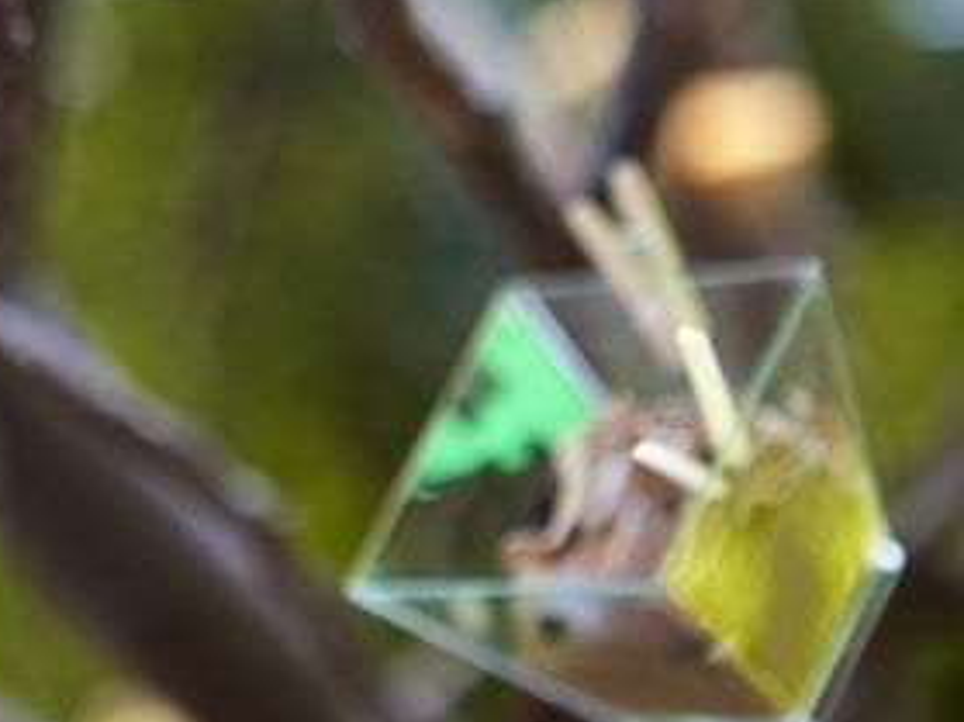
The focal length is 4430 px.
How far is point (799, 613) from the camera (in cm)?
60.3
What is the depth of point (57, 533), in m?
0.803
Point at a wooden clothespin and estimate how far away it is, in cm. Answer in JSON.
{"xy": [661, 319], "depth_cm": 59.9}
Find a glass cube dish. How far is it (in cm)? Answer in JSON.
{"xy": [637, 540], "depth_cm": 58.8}
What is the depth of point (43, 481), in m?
0.803
